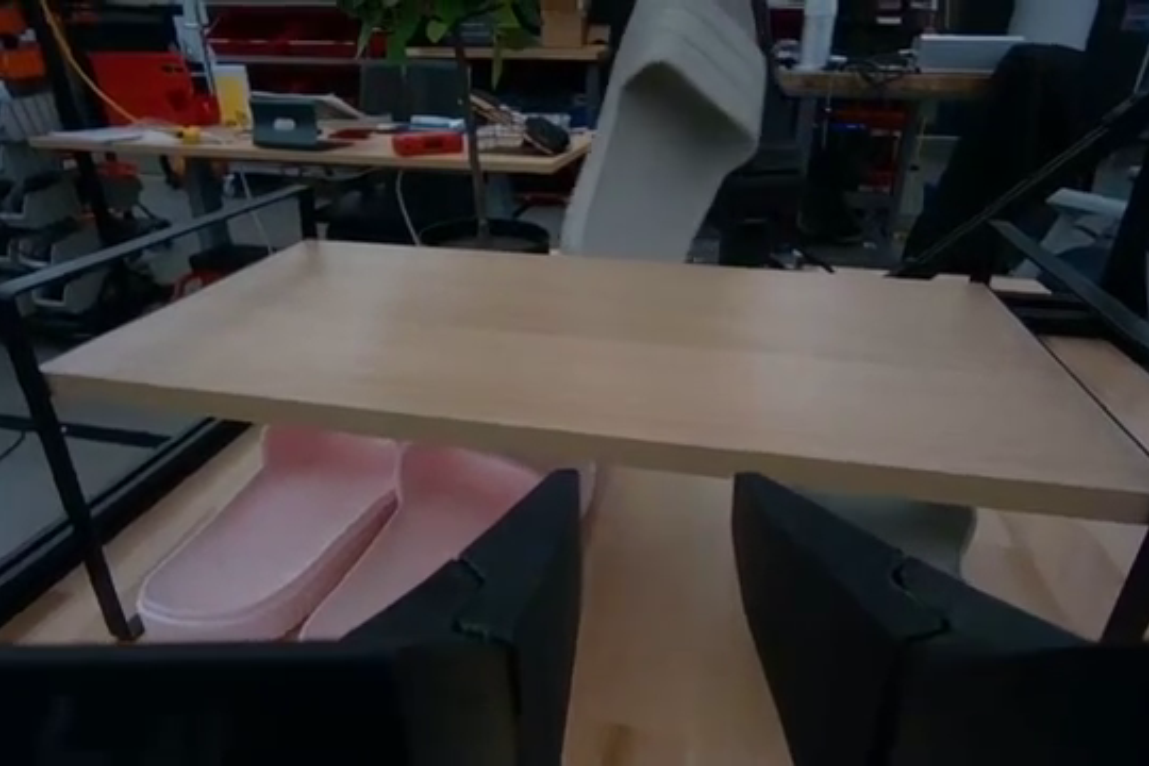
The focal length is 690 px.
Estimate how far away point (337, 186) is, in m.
3.144
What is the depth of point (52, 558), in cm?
36.9
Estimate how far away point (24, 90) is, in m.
2.480
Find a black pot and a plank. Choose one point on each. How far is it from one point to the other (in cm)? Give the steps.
Black pot: at (518, 235), depth ~ 68.1 cm
Plank: at (839, 381), depth ~ 25.9 cm
Difference across the image ~ 22.5 cm
Depth difference = 68.1 - 25.9 = 42.2 cm
Straight-line distance = sqrt(difference across the image**2 + depth difference**2) = sqrt(22.5**2 + 42.2**2) = 47.8 cm
